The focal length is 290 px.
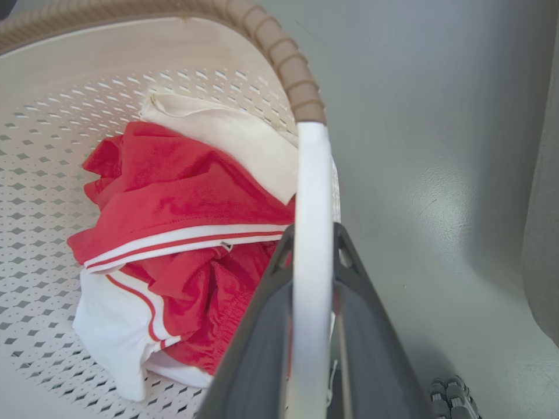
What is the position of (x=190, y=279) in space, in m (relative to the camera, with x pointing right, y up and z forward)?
(-0.061, -0.048, 0.202)

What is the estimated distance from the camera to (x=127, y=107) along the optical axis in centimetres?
21.6

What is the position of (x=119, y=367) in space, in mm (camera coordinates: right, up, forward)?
(-111, -110, 204)

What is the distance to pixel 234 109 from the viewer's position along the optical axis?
20.7 centimetres

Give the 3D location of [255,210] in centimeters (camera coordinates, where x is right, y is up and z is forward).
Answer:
(-1.6, -0.1, 20.8)

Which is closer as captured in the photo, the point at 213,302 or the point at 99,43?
the point at 99,43

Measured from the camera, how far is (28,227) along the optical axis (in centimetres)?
24.9

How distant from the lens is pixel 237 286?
0.199 metres

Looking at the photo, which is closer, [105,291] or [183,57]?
[183,57]

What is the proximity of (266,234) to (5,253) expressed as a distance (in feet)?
0.703

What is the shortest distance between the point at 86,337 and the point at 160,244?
10.3 cm

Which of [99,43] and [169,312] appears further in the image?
[169,312]

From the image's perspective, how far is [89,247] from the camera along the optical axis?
0.209 m

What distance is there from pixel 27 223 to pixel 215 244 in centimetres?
17.6

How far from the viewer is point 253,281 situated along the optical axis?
0.204 metres

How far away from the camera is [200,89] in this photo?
7.75 inches

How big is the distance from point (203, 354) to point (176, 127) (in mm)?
162

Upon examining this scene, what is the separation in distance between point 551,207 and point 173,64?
272 millimetres

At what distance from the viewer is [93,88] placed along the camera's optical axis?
7.83 inches

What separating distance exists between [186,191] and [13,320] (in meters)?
0.179

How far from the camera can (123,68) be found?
0.185 meters
